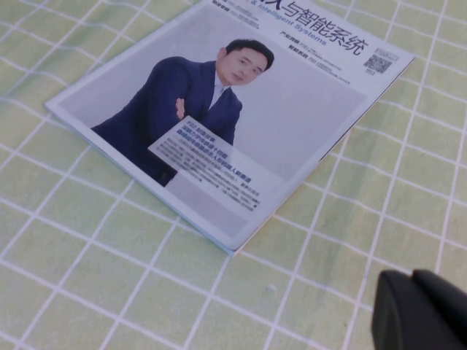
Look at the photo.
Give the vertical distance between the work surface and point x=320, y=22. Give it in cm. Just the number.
0.0
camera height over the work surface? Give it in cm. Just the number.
30.8
